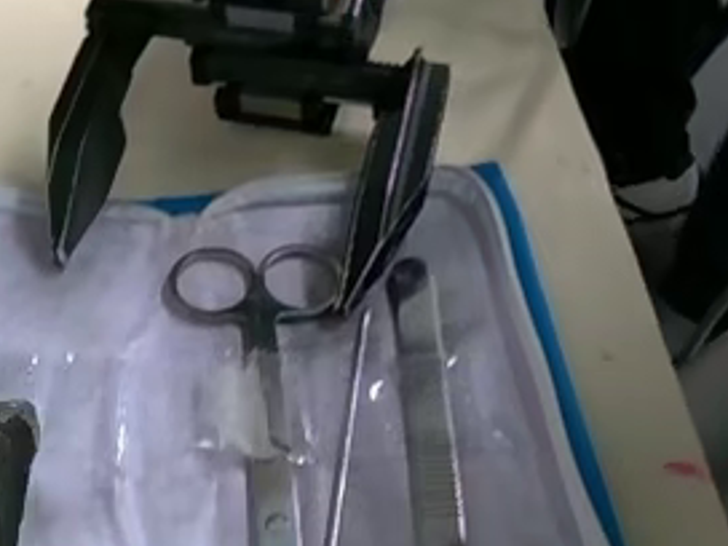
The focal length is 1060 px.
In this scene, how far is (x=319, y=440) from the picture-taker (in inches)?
9.26

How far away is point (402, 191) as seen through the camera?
0.912 feet

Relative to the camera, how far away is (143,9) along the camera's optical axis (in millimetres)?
285

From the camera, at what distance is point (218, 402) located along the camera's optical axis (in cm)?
24.1

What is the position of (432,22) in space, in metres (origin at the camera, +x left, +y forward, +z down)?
(-0.023, 0.366, -0.085)

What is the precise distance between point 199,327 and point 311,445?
45mm

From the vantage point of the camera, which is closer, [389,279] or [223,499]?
[223,499]

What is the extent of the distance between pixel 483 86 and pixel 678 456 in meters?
0.146

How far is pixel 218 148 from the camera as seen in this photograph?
1.037 feet

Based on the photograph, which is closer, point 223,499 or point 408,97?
point 223,499

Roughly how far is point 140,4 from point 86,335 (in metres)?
0.093

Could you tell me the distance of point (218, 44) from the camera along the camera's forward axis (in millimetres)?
294

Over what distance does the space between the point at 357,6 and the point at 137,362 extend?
116mm

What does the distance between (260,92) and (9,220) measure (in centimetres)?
8.1

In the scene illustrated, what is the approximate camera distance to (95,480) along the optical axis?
0.221 m

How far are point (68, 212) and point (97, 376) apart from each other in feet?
0.166

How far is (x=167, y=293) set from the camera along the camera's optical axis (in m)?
0.266

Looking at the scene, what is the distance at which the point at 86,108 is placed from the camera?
281mm

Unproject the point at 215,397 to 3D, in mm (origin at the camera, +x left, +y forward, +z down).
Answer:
(34, 242, 29)

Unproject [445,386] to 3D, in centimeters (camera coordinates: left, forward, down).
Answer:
(-1.9, 24.5, 2.6)
